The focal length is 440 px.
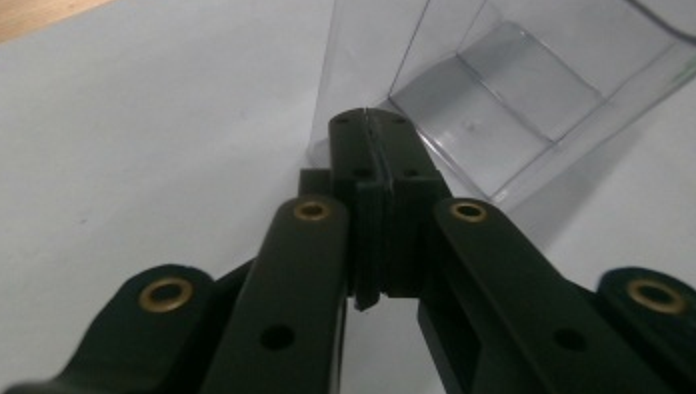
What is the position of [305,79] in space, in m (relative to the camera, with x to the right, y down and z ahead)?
(-0.017, -0.046, 0.169)

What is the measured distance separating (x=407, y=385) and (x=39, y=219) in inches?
4.72

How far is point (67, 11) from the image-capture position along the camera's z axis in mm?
181

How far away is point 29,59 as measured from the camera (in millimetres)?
151

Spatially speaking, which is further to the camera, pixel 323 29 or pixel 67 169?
pixel 323 29

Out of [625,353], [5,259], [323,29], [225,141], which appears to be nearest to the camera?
[625,353]

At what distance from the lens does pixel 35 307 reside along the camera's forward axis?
117 mm

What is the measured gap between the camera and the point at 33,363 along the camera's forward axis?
0.112m

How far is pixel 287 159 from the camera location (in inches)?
5.96

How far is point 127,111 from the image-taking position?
0.149 m

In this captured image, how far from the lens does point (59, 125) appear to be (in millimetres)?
142

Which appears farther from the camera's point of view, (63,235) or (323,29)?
(323,29)

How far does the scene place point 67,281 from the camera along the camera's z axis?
0.122m

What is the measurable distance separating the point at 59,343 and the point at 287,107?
0.103 meters

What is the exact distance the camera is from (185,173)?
143mm

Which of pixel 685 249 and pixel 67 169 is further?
pixel 685 249

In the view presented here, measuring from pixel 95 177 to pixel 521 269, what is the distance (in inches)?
5.09

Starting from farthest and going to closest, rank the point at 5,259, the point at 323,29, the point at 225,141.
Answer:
the point at 323,29 > the point at 225,141 > the point at 5,259

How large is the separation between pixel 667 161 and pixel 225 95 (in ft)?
0.584

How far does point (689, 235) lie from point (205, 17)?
8.08 inches

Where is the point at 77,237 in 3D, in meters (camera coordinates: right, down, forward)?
(-0.081, 0.012, 0.127)

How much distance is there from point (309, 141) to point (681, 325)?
0.119 meters

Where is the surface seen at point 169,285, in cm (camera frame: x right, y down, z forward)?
(-2.7, 1.3, 6.6)
